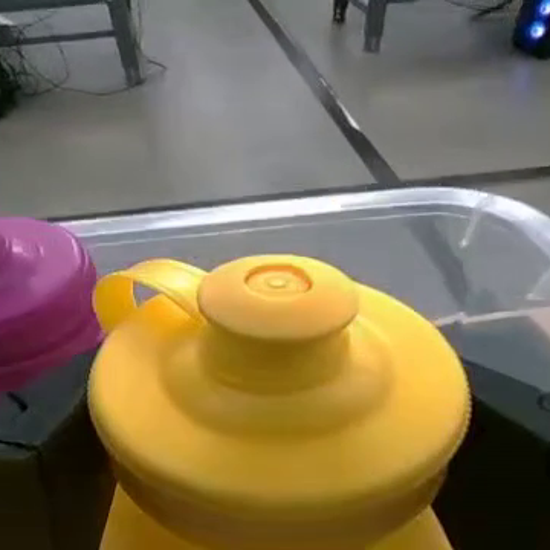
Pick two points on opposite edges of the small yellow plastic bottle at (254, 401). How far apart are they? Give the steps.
True span ≈ 5.4 cm
Endpoints: (89, 401), (471, 401)
Span in pixels = 471 − 89 = 382 px
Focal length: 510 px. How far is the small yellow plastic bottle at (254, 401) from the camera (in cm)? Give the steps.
Depth = focal length × true span ÷ span in pixels = 510 × 5.4 ÷ 382 = 7.2 cm
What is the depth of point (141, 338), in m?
0.082
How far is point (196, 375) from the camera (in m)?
0.072
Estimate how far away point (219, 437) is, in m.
0.067
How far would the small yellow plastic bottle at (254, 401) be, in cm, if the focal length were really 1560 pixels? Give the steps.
Depth = focal length × true span ÷ span in pixels = 1560 × 5.4 ÷ 382 = 22.1 cm
